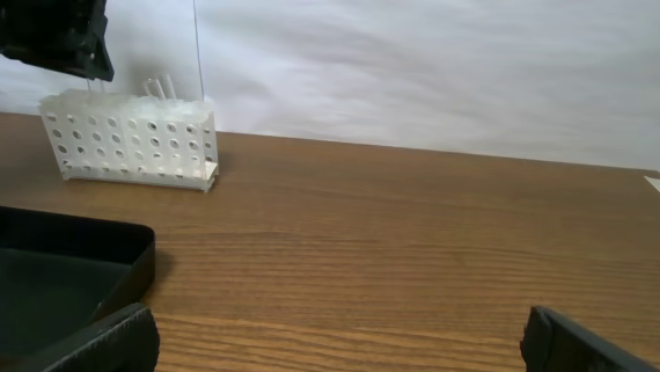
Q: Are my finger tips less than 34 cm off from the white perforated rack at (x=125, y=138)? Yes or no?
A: no
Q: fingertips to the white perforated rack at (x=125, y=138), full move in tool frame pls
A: 25.0 cm to the left, 5.7 cm down, 34.2 cm forward
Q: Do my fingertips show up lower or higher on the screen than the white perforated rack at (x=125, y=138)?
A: lower
